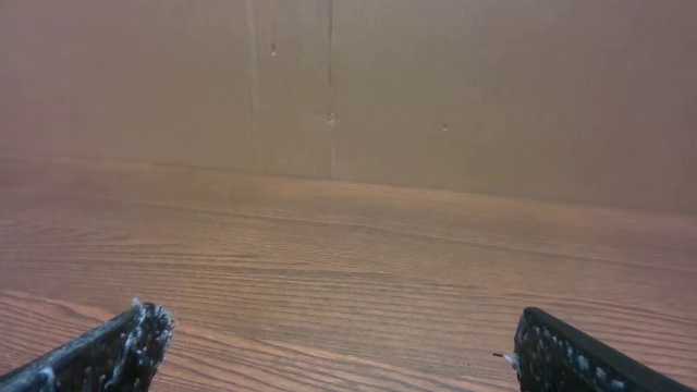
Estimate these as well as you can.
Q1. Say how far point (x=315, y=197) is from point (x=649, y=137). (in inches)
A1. 20.4

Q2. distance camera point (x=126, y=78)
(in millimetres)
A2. 669

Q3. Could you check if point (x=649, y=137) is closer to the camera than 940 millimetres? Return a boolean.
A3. true

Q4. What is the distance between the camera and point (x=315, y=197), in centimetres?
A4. 59.0

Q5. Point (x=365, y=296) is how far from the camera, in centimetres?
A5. 37.2

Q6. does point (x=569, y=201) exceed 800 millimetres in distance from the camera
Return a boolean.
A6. false

